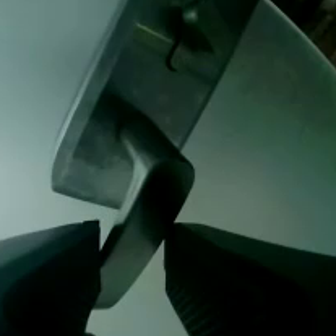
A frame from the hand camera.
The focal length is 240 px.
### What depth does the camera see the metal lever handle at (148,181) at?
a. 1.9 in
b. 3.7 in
b. 3.7 in

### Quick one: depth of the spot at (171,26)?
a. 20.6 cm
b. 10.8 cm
b. 10.8 cm

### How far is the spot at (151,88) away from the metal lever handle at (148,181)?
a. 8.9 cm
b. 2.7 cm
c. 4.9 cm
c. 4.9 cm

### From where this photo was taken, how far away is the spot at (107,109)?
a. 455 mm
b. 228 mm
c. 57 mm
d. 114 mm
d. 114 mm

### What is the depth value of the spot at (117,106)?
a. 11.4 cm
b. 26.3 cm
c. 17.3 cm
a. 11.4 cm

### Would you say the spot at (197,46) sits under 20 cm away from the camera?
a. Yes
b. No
a. Yes

